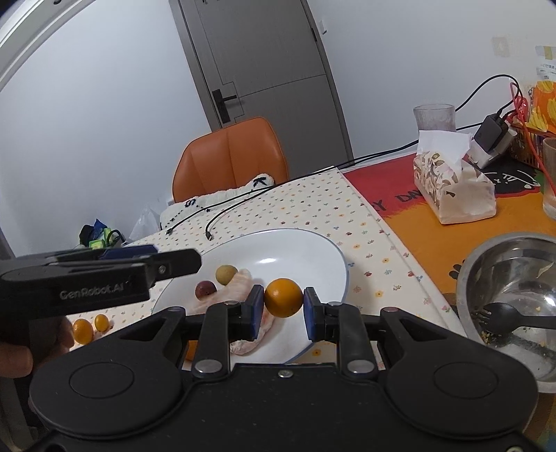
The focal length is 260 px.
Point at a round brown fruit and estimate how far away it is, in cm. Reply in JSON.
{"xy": [225, 272], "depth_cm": 28.7}
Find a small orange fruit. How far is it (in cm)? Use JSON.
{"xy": [282, 294], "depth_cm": 13.0}
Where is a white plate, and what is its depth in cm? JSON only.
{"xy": [302, 256], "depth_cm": 28.3}
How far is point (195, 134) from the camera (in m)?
1.588
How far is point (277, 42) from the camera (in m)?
1.378
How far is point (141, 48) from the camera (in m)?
1.239
